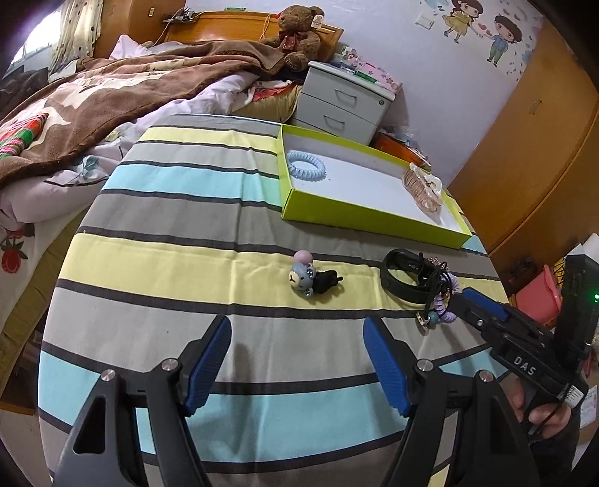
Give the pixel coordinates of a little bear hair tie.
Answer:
(305,279)

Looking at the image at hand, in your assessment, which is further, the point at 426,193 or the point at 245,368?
the point at 426,193

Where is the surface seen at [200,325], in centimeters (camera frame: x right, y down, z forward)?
(-6.1, 4.3, 13.3)

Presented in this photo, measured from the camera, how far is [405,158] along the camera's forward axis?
109.6cm

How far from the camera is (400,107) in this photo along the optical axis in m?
1.067

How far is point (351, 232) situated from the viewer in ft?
0.746

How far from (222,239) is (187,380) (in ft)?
0.406

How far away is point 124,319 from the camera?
116 mm

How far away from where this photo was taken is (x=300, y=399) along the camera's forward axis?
124 mm

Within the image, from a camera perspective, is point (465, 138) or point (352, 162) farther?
point (465, 138)

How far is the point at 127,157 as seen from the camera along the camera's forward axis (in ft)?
0.650

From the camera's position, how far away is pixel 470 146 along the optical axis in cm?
101.8

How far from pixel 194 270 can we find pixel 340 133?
101.6 cm

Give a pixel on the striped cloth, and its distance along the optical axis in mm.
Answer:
[168, 262], 149 mm

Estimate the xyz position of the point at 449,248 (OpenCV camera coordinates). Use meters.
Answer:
(0.222, -0.014, 0.280)

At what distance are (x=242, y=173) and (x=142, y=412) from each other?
0.231 metres

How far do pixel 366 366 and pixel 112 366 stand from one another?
6.82 inches

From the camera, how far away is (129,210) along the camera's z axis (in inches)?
6.36

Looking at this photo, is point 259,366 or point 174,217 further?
point 174,217
